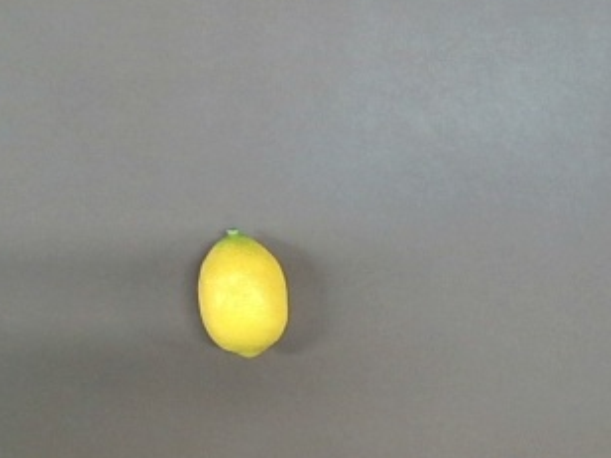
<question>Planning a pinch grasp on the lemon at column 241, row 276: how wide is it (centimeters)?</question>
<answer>approximately 6cm</answer>
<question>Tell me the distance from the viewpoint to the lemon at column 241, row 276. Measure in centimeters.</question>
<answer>approximately 54cm</answer>
